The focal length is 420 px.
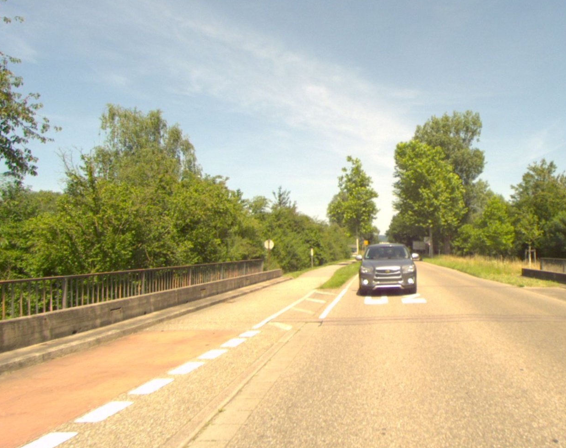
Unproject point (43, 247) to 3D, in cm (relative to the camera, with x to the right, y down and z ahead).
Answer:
(-853, 95, 1825)

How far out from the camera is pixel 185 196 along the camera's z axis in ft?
64.5

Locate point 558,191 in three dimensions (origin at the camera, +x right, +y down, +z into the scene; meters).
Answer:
(35.14, -4.40, 47.24)

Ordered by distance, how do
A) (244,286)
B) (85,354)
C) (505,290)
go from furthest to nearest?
(244,286)
(505,290)
(85,354)

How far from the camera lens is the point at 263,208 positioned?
34356 millimetres

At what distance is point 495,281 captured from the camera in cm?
1682

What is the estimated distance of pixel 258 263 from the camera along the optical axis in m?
21.1

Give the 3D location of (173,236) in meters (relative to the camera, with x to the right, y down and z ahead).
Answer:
(-4.24, 0.60, 18.92)

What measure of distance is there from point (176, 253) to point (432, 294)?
1078 cm

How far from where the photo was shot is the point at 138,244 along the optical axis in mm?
20418

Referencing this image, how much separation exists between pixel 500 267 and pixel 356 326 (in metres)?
15.6

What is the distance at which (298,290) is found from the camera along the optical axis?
16.6m

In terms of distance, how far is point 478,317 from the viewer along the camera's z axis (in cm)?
841

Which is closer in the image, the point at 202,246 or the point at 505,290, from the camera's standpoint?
the point at 505,290

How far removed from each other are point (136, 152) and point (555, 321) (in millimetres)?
35696

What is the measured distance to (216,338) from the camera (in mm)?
8181

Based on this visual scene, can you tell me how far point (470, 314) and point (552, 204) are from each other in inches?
2183

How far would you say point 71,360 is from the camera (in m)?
7.00

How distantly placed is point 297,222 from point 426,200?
16.0 m

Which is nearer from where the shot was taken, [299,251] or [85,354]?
[85,354]

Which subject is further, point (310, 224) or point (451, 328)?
point (310, 224)

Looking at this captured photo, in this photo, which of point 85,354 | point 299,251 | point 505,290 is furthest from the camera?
point 299,251

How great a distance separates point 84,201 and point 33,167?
8397mm
